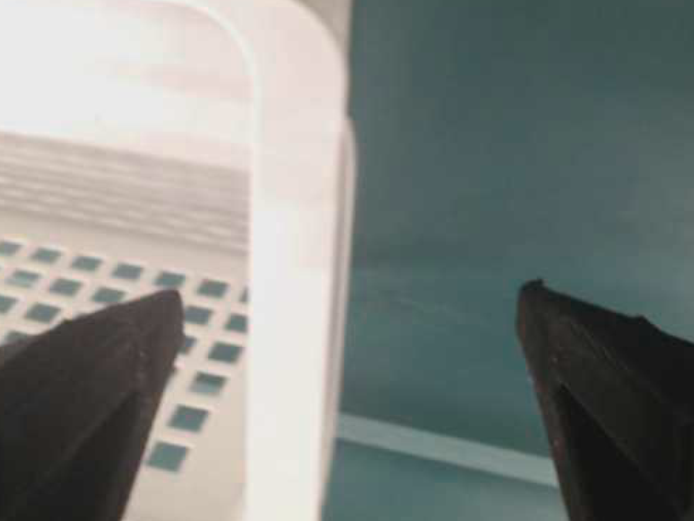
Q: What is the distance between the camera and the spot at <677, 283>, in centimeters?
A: about 29.0 centimetres
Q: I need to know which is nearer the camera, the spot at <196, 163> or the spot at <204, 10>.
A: the spot at <204, 10>
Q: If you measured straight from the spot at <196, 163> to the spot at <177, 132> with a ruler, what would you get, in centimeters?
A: about 1.2 centimetres
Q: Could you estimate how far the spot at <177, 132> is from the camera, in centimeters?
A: about 30.3 centimetres
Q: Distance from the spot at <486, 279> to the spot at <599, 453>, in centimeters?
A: about 17.3 centimetres
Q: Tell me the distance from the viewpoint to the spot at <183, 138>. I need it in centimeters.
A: about 30.3 centimetres
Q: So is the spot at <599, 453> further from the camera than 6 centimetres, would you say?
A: yes
